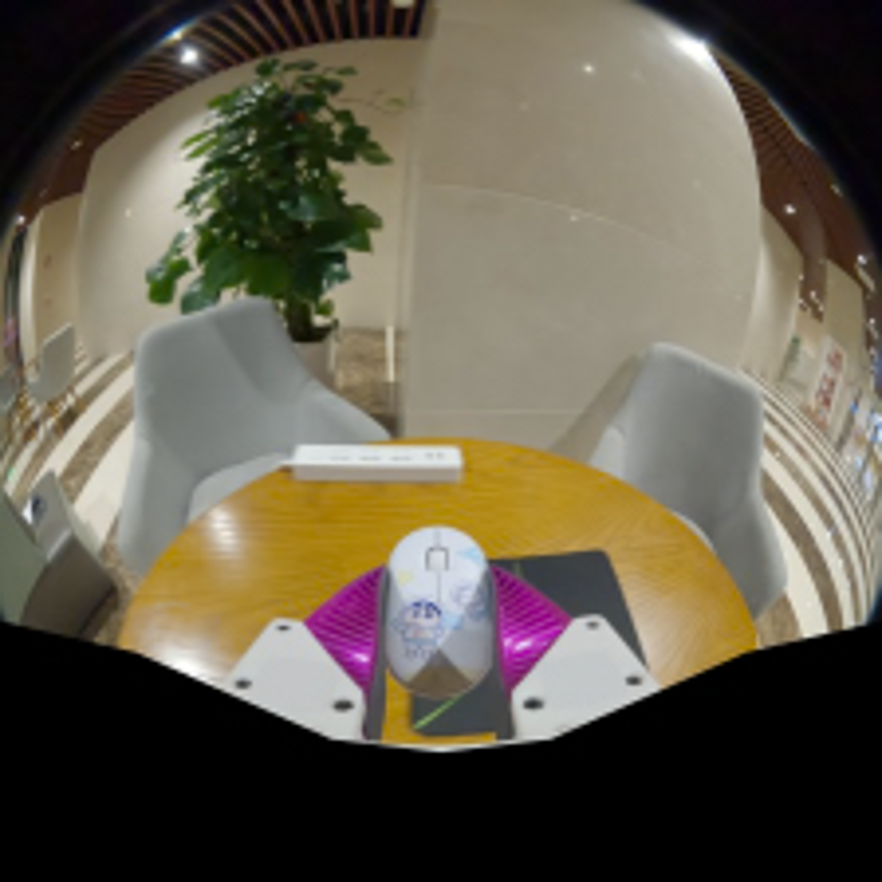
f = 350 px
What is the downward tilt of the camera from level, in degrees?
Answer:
36 deg
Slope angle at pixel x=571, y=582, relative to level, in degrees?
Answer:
0 deg
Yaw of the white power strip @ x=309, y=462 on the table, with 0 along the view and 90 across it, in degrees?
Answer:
83 deg
